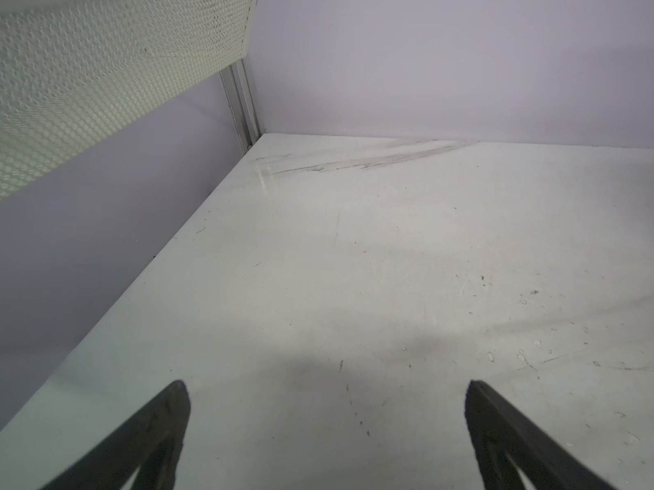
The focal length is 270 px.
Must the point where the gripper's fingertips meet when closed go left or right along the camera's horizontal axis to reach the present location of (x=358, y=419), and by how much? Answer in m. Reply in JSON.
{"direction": "right", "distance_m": 0.018}

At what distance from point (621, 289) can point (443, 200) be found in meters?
0.147

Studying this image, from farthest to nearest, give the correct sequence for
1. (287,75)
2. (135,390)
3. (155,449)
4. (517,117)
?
(287,75) → (517,117) → (135,390) → (155,449)

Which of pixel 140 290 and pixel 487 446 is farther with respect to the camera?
pixel 140 290

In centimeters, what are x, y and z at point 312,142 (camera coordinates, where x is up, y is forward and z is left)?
(14.1, 40.3, 2.1)

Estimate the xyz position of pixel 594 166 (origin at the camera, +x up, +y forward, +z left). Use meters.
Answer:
(0.081, 0.301, -0.295)

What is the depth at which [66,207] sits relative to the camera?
0.727 feet

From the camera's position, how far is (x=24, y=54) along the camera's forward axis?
89 mm

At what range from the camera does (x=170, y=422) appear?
0.086 m

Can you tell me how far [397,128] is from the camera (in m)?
0.411

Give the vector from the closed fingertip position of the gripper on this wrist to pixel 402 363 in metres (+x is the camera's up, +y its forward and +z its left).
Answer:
(-0.023, 0.086, -0.049)

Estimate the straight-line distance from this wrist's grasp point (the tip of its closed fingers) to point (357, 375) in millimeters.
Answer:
91

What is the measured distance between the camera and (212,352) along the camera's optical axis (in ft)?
0.656

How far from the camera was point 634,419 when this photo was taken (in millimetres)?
148

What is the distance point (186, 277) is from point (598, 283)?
333 mm

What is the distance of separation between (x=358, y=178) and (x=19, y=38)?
0.279m

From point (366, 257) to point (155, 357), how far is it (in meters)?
0.177

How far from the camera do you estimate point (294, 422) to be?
16.5 centimetres

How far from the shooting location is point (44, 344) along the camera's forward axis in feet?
0.699

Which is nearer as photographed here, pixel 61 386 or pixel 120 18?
pixel 120 18

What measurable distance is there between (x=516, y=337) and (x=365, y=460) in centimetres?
12.2

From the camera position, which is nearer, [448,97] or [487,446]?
[487,446]

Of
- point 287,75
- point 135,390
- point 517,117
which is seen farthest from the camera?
point 287,75

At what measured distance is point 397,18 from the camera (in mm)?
327

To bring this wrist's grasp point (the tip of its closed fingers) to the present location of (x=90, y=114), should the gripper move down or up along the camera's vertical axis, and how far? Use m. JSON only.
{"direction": "up", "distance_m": 0.104}

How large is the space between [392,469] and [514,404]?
0.079 m

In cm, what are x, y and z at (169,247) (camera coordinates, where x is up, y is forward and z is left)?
(-0.2, 28.1, 15.8)
